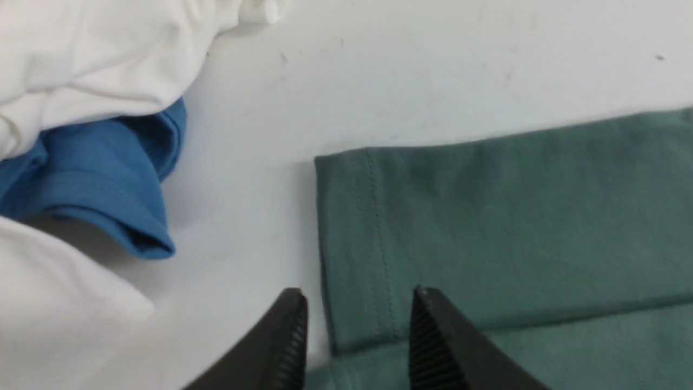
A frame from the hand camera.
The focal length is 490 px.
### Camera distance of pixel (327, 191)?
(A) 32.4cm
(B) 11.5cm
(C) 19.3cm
(C) 19.3cm

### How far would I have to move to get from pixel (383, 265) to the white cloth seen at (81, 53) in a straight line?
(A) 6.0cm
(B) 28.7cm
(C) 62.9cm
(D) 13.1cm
(D) 13.1cm

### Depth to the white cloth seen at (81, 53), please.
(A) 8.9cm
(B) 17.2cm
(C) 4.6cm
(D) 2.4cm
(B) 17.2cm

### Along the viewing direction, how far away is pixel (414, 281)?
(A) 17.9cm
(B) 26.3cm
(A) 17.9cm

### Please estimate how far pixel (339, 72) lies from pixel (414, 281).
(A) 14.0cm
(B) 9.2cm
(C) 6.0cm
(B) 9.2cm

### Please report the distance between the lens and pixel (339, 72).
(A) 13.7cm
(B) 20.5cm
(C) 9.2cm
(B) 20.5cm

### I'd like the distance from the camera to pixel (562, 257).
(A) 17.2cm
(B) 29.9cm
(A) 17.2cm

